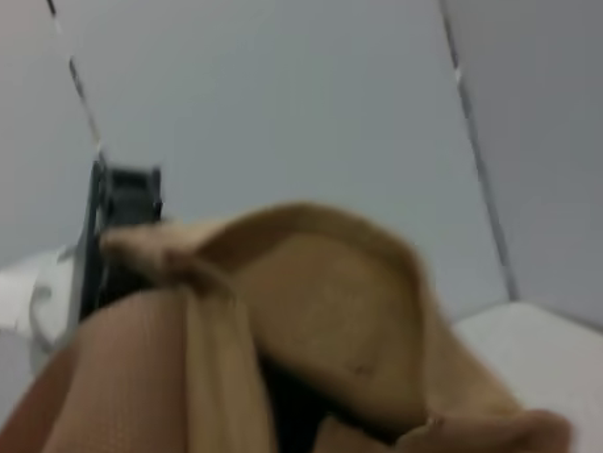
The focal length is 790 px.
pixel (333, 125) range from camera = 0.849 metres
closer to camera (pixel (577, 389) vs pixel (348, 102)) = Pixel (577, 389)
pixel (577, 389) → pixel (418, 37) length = 0.392 metres
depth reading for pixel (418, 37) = 0.859 metres
